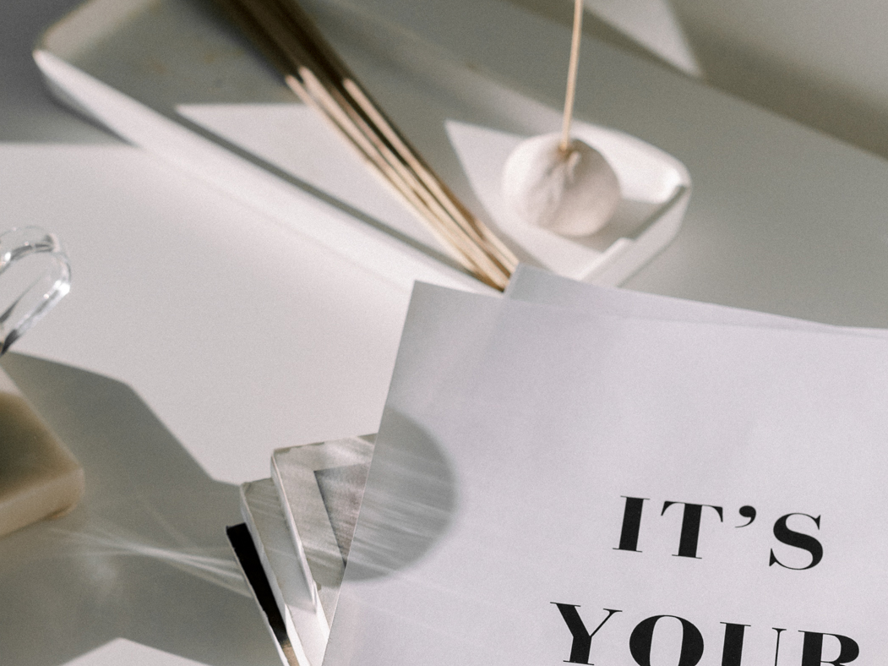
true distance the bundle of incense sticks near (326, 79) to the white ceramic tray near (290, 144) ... 3.0 centimeters
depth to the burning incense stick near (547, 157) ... 90.3 centimeters
